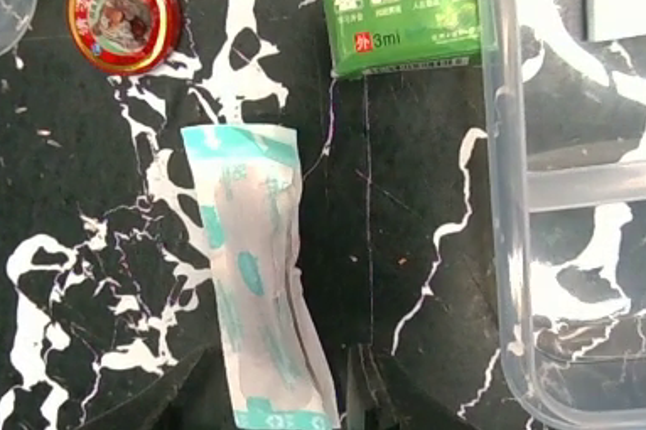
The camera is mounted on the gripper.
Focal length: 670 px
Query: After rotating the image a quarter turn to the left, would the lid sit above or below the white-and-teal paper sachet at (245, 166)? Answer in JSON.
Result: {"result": "below"}
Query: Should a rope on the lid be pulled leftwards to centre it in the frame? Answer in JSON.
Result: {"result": "no"}
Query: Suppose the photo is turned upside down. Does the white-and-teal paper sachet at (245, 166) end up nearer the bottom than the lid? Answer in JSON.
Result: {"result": "no"}
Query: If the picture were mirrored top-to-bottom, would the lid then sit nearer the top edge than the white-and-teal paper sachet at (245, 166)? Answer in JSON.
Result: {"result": "no"}
